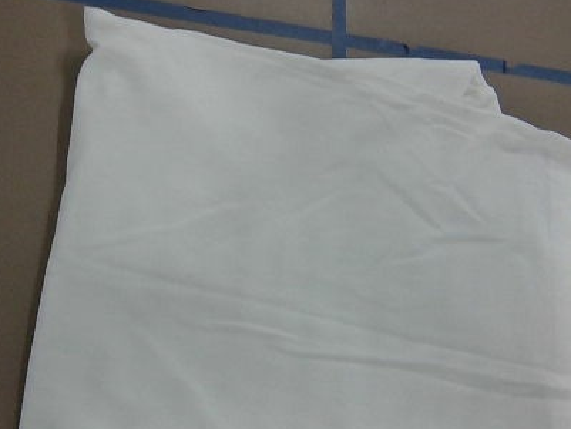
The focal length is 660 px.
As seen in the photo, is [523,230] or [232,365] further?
[523,230]

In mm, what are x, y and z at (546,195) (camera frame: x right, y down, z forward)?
(174, -13, 465)

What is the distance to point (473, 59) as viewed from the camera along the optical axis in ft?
1.551

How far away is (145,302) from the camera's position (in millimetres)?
361

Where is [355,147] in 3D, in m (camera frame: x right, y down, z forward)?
(0.044, -0.042, 0.424)

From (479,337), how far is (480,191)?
9.4cm

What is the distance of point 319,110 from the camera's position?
42.1 cm

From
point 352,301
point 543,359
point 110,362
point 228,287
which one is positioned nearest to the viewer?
point 110,362

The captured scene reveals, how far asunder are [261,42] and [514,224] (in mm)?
204

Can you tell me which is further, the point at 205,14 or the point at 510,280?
the point at 510,280

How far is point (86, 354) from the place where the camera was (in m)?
0.346

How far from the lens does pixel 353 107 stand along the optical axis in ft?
1.409

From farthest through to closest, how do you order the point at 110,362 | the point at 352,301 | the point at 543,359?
the point at 543,359, the point at 352,301, the point at 110,362

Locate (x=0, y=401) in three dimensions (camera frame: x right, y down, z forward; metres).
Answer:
(-0.146, 0.096, 0.329)

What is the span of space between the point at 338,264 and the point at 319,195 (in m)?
0.043

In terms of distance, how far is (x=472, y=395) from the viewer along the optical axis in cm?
41.9

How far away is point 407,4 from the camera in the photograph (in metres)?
0.463

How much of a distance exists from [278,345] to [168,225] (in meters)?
0.093

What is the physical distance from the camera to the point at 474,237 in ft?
1.447

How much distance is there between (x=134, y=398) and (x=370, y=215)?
17.9 cm

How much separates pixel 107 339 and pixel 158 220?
0.236 feet

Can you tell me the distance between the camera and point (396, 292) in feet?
1.363

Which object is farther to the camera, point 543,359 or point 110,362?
point 543,359
